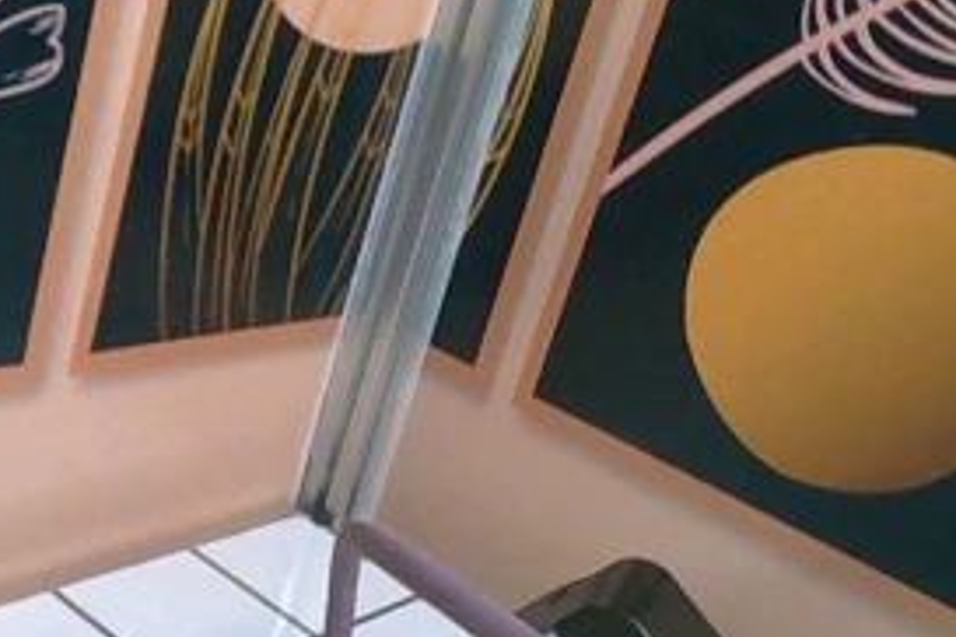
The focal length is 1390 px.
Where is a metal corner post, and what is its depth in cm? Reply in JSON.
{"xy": [414, 173], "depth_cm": 82.5}
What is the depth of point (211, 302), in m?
0.76
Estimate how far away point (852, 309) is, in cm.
70.2
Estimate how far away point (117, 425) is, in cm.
74.1
